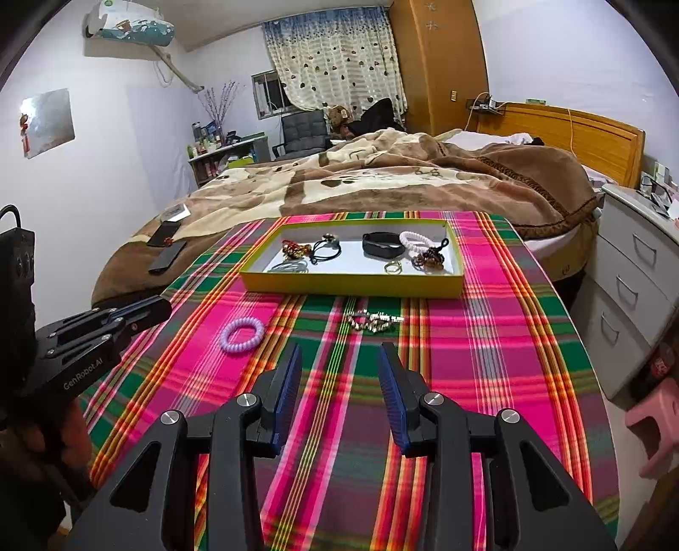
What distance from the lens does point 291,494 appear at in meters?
0.14

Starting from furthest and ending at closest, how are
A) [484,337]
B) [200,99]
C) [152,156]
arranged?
[200,99]
[152,156]
[484,337]

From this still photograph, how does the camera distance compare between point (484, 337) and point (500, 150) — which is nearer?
point (484, 337)

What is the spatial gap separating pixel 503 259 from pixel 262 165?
1.73 meters

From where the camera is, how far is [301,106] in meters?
2.16

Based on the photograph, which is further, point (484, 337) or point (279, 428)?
point (484, 337)

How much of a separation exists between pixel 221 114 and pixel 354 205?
2545 millimetres

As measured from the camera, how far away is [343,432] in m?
0.18

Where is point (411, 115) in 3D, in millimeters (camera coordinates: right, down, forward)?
(709, -1629, 2059)

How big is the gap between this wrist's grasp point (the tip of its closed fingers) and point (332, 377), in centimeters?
10.3

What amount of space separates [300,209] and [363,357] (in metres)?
0.60

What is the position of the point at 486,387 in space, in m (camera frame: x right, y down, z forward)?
(0.125, 0.088, 0.182)

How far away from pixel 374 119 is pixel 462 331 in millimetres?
2540

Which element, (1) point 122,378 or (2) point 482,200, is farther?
(2) point 482,200

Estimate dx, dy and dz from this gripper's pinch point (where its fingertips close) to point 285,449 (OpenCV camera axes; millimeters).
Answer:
(-41, 90, 38)

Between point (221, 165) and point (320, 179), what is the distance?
180.8cm

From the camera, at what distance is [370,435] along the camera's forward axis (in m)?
0.17

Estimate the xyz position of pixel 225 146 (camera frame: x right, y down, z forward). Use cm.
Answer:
(-109.3, -134.6, 213.3)

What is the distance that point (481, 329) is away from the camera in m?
0.23

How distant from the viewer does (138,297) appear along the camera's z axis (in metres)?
0.58

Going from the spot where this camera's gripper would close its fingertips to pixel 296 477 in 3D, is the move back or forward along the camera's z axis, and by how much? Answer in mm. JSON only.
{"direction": "forward", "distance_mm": 19}

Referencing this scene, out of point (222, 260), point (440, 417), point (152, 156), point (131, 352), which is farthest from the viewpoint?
point (152, 156)

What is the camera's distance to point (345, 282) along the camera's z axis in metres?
0.30

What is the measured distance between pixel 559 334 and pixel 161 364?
0.45 m

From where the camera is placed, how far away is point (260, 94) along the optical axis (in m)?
2.16

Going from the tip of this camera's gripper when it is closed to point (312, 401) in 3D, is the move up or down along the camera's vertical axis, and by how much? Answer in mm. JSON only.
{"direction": "down", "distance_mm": 62}

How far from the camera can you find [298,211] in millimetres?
739
